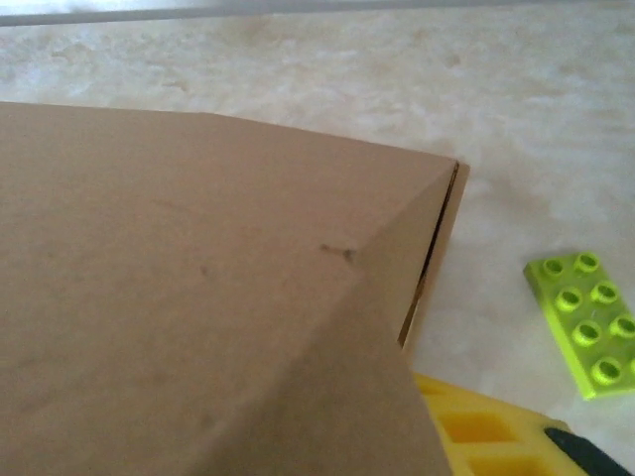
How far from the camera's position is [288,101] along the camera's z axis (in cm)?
29.8

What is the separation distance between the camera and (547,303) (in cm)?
17.8

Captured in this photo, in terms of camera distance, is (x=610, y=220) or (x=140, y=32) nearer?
(x=610, y=220)

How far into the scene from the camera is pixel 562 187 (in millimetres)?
221

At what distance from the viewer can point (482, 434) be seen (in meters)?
0.072

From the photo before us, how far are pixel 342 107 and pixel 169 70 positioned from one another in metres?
0.171

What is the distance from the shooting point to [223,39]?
365 mm

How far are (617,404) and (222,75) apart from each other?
1.110 ft

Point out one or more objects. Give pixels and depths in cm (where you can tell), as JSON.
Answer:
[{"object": "box", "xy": [198, 278]}, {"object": "green toy brick", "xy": [585, 322], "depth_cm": 16.4}]

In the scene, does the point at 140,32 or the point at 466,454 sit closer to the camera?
the point at 466,454

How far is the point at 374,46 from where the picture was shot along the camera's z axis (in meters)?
0.326

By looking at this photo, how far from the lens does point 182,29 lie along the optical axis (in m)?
0.387

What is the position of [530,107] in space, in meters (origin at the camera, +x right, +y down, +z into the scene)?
(0.144, -0.091, 0.261)

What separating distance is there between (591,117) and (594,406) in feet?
0.605

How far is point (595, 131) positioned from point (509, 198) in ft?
0.265

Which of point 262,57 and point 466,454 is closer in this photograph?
point 466,454

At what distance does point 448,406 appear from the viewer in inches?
2.83

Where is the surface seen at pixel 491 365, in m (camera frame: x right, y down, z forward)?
(0.078, 0.055, 0.173)
